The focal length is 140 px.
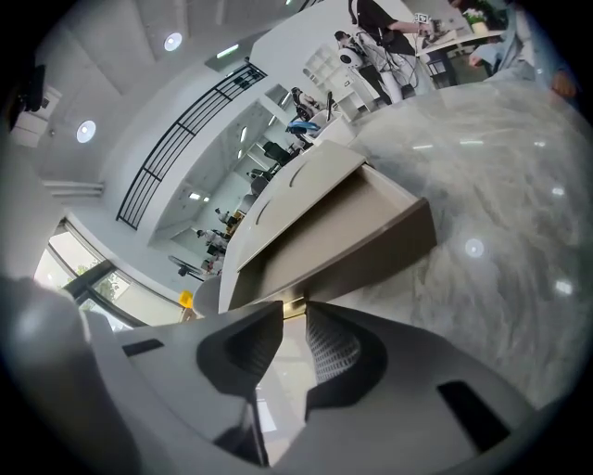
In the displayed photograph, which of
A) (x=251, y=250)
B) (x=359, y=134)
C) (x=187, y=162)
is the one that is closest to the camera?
(x=251, y=250)

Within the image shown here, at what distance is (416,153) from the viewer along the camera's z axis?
0.422 feet

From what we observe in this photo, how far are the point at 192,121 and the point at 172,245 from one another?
377.2cm

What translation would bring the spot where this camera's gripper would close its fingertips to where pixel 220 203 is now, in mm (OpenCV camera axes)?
(-3385, -1325, 5476)

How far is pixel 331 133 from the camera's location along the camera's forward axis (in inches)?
10.38

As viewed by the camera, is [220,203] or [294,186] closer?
[294,186]

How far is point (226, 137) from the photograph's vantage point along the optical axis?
3746 millimetres

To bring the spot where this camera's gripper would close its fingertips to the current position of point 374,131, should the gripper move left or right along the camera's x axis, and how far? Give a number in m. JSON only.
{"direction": "right", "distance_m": 0.162}

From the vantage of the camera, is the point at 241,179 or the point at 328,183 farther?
the point at 241,179

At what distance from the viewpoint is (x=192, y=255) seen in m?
3.982

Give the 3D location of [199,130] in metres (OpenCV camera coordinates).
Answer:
(-2.696, -2.791, 2.817)

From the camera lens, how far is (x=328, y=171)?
15.4cm

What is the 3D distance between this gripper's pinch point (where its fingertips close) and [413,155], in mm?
213

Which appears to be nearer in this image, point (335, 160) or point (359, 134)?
point (335, 160)

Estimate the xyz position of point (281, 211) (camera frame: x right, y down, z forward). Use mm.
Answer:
(-26, -31, 203)

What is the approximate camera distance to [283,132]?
5.571 meters

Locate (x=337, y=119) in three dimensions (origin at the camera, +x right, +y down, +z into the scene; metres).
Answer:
(0.083, -0.241, 0.243)

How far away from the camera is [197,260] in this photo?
4.000m

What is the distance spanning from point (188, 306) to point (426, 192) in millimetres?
3446

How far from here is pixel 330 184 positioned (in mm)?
133

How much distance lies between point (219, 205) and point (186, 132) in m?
3.300

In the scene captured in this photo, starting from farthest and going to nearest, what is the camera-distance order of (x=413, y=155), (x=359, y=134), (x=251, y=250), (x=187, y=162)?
(x=187, y=162), (x=359, y=134), (x=251, y=250), (x=413, y=155)

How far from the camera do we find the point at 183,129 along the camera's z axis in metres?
2.612

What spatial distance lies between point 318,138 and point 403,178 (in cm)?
21.9

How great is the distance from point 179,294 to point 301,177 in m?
3.586

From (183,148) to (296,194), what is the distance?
179.16 inches
